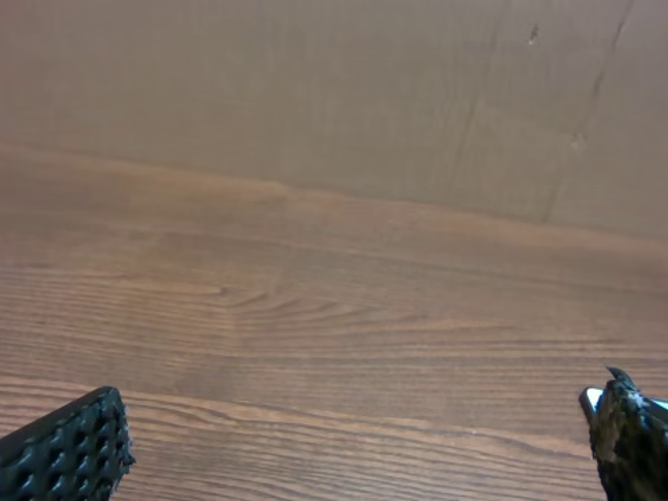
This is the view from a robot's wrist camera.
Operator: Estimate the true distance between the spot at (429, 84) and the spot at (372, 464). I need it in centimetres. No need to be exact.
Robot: 45 centimetres or so.
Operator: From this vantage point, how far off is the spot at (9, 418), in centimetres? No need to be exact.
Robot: 26 centimetres from the camera.
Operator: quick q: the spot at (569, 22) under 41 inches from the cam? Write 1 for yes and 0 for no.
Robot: 1
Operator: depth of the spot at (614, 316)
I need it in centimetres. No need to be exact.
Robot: The camera is 45 centimetres from the spot at (614, 316).
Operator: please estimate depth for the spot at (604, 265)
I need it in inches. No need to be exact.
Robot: It's roughly 21 inches from the lens.
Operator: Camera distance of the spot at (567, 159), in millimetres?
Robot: 590 millimetres, roughly.
